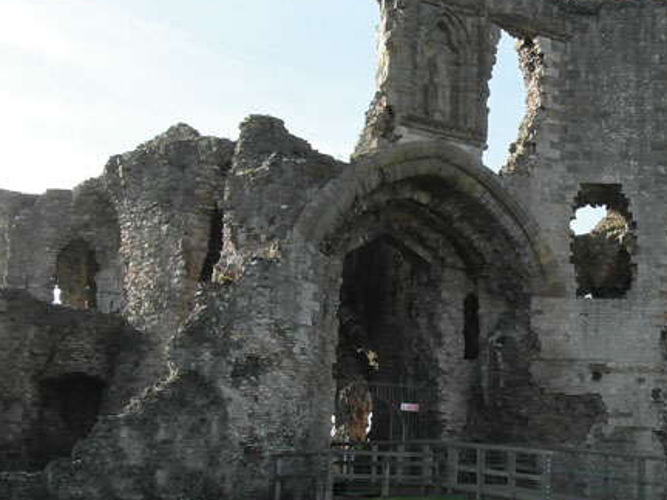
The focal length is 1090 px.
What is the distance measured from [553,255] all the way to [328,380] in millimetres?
5222

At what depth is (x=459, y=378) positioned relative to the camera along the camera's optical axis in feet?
71.8

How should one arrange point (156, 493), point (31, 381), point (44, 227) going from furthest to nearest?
1. point (44, 227)
2. point (31, 381)
3. point (156, 493)

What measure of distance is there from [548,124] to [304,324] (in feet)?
22.2

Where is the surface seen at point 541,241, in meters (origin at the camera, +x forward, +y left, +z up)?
(20.97, -4.01, 0.16)

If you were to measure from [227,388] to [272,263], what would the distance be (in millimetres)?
2197

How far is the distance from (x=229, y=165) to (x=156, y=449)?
6.64 m

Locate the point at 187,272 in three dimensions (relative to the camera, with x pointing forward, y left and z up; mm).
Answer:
(21028, 2768, -424)

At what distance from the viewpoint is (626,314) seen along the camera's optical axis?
67.3 feet

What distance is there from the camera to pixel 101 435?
54.4ft

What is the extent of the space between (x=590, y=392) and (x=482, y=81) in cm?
644

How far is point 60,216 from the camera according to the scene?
964 inches

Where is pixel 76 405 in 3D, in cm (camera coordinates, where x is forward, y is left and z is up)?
(2156, 496, -300)

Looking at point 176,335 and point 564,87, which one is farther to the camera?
point 564,87

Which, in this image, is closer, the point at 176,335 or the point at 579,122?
the point at 176,335

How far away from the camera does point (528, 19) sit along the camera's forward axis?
22057 mm

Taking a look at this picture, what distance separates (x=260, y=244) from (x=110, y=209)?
663 centimetres

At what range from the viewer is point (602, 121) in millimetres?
21628

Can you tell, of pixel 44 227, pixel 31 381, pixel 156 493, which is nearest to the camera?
pixel 156 493

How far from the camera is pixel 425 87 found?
21150 millimetres

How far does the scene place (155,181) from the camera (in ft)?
70.9

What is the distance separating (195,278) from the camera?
2115 centimetres
